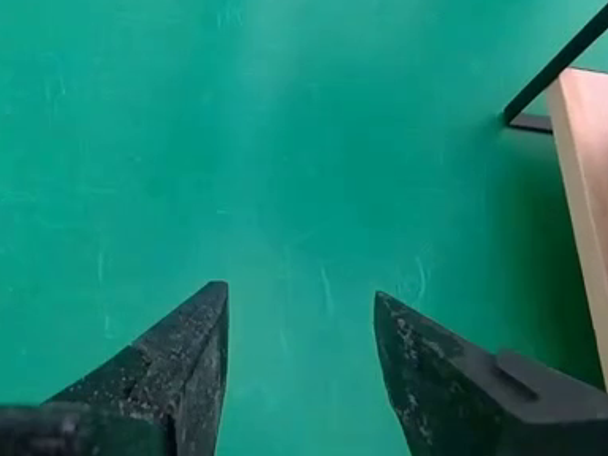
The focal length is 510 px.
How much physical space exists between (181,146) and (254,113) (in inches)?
1.77

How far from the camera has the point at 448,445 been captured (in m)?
0.077

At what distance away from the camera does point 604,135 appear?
262 millimetres

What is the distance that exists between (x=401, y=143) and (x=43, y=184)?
0.190 m

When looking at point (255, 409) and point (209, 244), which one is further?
point (209, 244)

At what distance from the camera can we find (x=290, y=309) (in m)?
0.241

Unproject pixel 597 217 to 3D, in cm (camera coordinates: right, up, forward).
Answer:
(12.9, 0.5, 24.3)

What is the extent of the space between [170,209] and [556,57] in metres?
0.210

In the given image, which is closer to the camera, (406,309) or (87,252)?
(406,309)

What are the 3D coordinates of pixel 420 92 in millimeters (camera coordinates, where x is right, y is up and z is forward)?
(68, 80, 309)

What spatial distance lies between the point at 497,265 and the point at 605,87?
0.343 ft

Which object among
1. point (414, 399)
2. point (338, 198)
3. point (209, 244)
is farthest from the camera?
point (338, 198)

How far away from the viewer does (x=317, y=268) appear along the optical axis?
0.252 meters

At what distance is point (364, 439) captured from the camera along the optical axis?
8.99 inches

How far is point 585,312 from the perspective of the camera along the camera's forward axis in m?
0.280

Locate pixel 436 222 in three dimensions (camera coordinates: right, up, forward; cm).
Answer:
(6.8, 0.3, 27.8)

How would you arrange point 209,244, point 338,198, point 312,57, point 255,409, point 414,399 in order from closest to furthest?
point 414,399
point 255,409
point 209,244
point 338,198
point 312,57

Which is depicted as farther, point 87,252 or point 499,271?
point 499,271

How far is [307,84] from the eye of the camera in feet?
0.958

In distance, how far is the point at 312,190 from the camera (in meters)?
0.267

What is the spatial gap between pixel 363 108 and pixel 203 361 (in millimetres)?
241

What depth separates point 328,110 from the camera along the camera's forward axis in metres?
0.289
